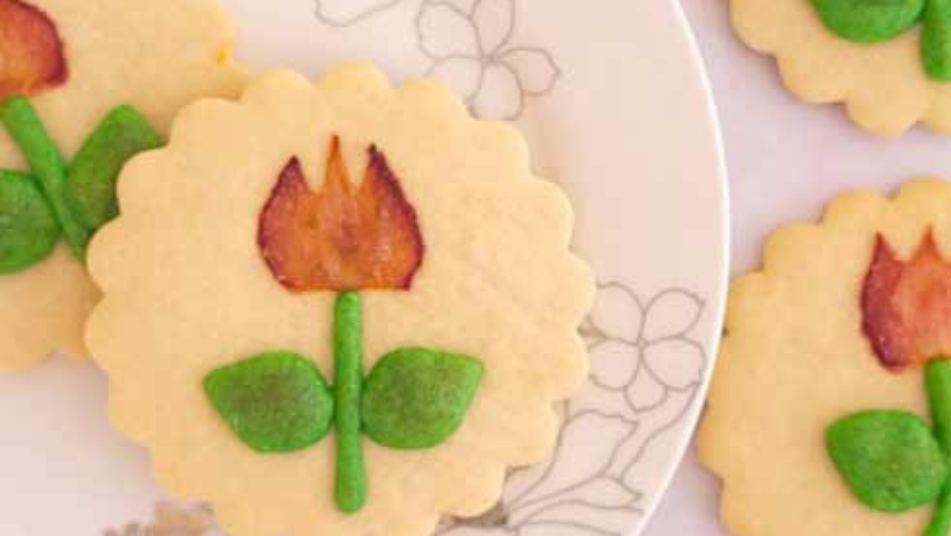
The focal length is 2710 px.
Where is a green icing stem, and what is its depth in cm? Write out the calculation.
Location: (348, 402)
Endpoints: (346, 292), (350, 511)
Apparent span = √((350 − 346)² + (511 − 292)²) = 219 px
Real span ≈ 3.1 cm
Distance from the camera = focal length × real span / apparent span = 2710 × 3.1 / 219 = 38.4 cm
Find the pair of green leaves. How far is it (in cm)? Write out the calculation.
Location: (309, 399)
Endpoints: (212, 402), (476, 393)
Apparent span = √((476 − 212)² + (402 − 393)²) = 264 px
Real span ≈ 3.8 cm
Distance from the camera = focal length × real span / apparent span = 2710 × 3.8 / 264 = 39.0 cm
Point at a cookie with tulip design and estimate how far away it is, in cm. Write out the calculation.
Location: (340, 309)
Endpoints: (103, 301), (581, 317)
Apparent span = √((581 − 103)² + (317 − 301)²) = 478 px
Real span ≈ 6.8 cm
Distance from the camera = focal length × real span / apparent span = 2710 × 6.8 / 478 = 38.6 cm
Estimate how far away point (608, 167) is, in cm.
40.0
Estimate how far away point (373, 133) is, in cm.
38.8
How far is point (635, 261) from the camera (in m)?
0.40
